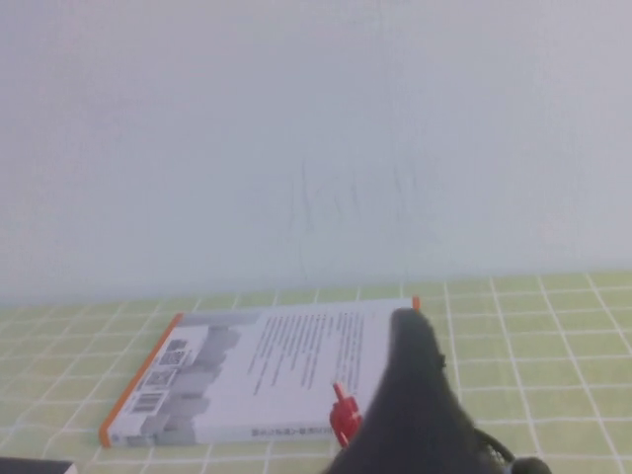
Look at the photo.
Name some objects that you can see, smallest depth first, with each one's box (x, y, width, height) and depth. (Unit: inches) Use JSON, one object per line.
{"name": "red plastic object", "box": [330, 383, 32, 65], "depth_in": 11.5}
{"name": "white book", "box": [100, 297, 319, 150], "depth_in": 20.7}

